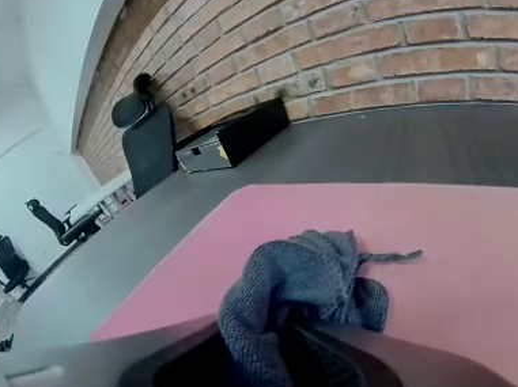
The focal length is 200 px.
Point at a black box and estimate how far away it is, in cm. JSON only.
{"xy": [226, 143], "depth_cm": 39.0}
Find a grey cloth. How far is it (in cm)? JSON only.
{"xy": [307, 273], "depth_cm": 10.4}
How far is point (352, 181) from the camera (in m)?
0.216
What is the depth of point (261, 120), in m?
0.459
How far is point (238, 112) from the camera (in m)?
0.598
